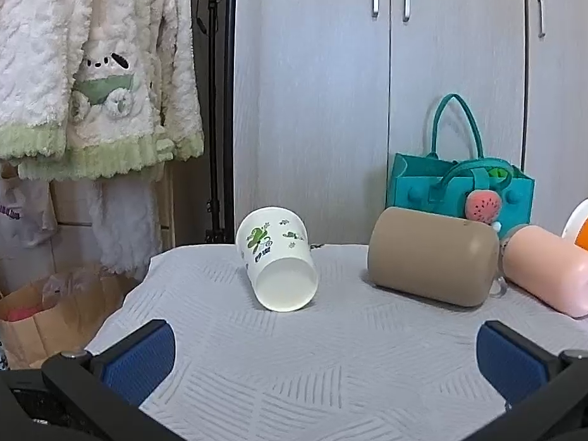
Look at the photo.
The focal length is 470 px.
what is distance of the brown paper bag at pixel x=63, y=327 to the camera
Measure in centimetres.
Roughly 85.3 centimetres.
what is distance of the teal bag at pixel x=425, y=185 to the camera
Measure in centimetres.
Roughly 86.9 centimetres.
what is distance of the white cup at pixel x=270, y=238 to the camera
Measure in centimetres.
Roughly 38.9 centimetres.
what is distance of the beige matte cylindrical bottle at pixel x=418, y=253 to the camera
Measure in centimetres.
Roughly 39.4 centimetres.
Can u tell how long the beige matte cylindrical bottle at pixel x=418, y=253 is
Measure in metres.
Roughly 0.113 metres.
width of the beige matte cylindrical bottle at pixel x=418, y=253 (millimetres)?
Roughly 72 millimetres.
